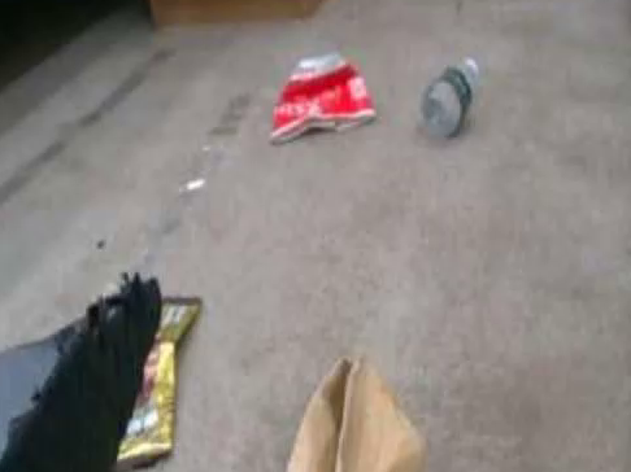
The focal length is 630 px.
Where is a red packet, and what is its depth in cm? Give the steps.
Pixel: (325, 94)
Opposite edges: (277, 104), (365, 85)
Size in the image = √((365 − 277)² + (104 − 85)²) = 90 px
Actual size ≈ 14.3 cm
Distance from the camera = focal length × actual size ÷ size in the image = 630 × 14.3 ÷ 90 = 100.1 cm
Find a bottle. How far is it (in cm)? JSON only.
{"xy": [445, 100], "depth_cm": 90.5}
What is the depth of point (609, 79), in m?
1.002
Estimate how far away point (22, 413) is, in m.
0.079
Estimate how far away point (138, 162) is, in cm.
101.4
